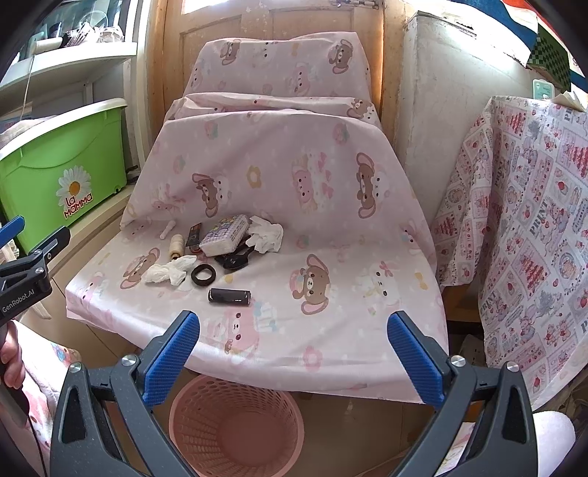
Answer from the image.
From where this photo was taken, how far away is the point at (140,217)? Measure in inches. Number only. 14.6
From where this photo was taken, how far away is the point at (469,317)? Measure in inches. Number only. 19.6
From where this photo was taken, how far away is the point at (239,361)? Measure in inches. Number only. 7.7
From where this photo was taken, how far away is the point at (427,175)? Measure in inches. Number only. 15.7
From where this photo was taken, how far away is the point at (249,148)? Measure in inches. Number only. 11.9
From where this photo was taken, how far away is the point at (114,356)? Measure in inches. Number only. 17.9
